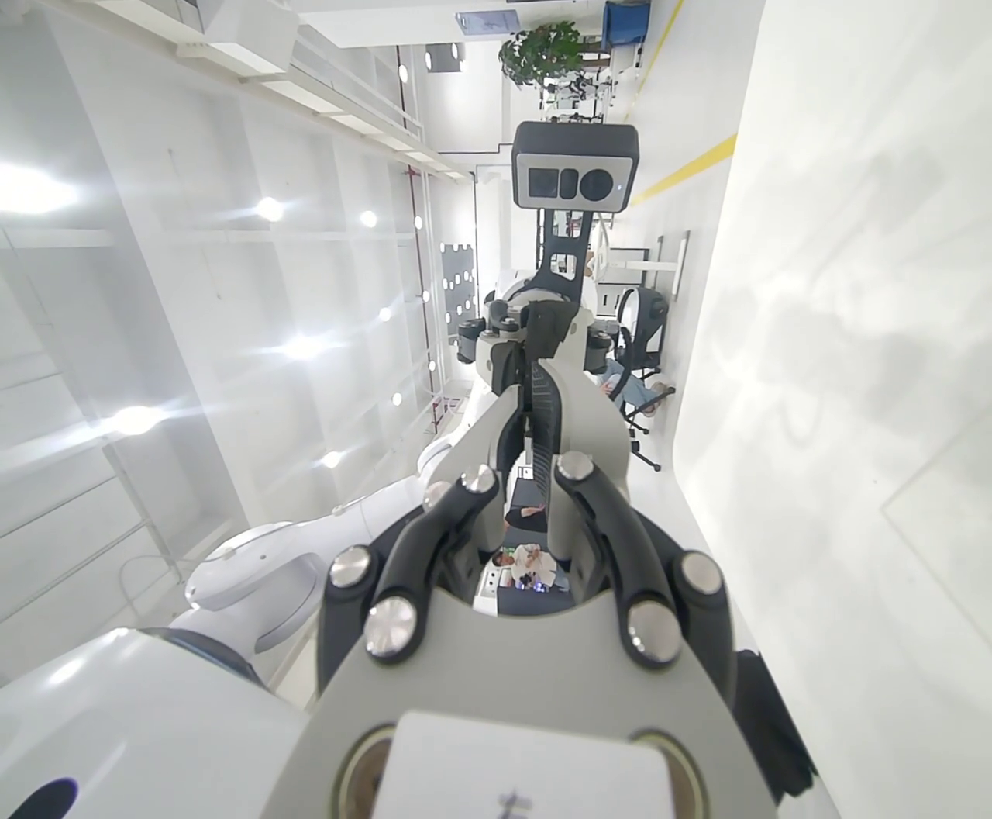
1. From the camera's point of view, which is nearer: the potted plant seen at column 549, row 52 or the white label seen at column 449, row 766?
The white label.
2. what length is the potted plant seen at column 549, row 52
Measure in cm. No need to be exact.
Approx. 105cm.
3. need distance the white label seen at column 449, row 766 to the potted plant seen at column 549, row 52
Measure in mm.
Approx. 5796mm.
